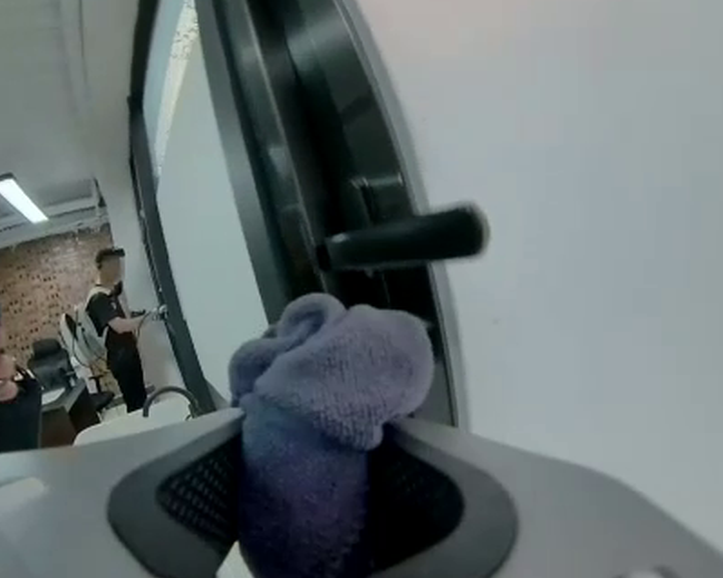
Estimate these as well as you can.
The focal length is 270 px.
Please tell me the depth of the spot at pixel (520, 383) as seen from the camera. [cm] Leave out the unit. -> 18.7
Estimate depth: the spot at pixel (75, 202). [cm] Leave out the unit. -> 224.2
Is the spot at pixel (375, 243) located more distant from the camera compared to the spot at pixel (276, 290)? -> No.
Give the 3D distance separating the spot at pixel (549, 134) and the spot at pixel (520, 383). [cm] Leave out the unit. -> 16.3
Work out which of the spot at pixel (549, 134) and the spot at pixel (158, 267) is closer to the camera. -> spot at pixel (549, 134)
